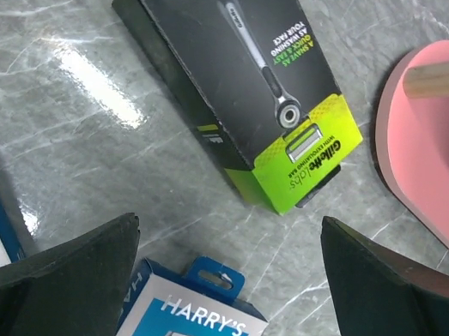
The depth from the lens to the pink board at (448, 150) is 14.6 inches.
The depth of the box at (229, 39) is 8.3 inches.
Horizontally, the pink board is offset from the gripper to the right.
